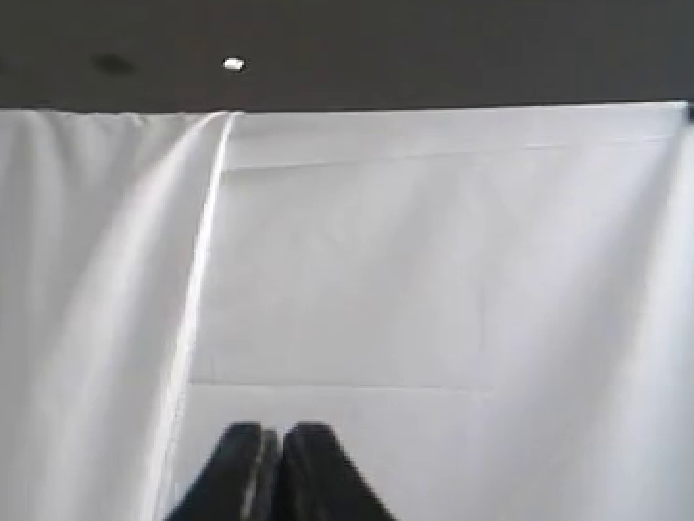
What distance separates the white curtain at (518, 335) from the camera? (in cm)
86.7 cm.
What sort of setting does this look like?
It looks like an indoor space with a dark ceiling and a small bright light overhead.
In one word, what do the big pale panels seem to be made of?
Fabric
Quick one: depth of pixel (45, 173)? (in cm)
92.7 cm.
Estimate depth: pixel (677, 281). (in cm)
87.0 cm.
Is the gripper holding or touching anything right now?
No, the gripper doesn't appear to be holding or touching anything.
Distance between pixel (297, 404) and the white curtain at (518, 335) please
(in cm)
20.8 cm.
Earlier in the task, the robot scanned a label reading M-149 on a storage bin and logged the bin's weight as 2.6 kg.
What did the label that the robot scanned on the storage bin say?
It said M-149.
